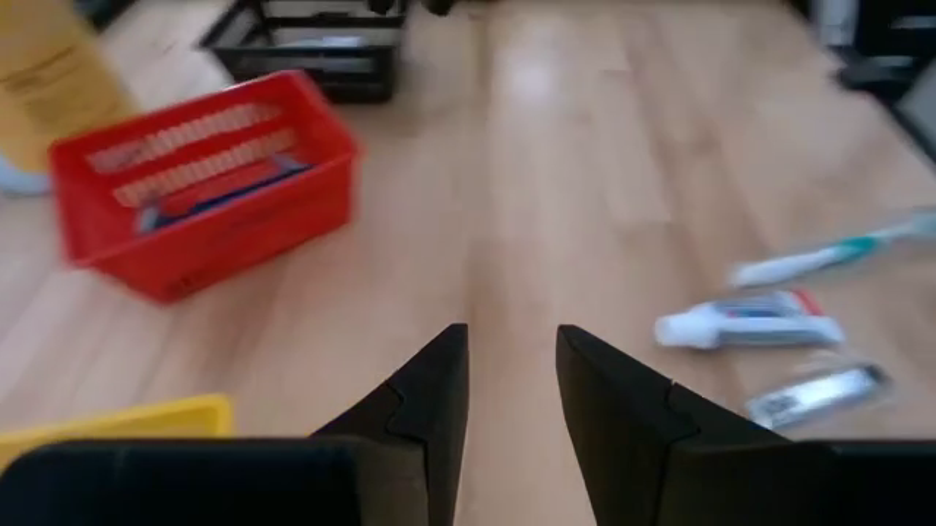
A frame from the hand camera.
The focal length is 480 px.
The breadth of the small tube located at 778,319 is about 0.027 m.
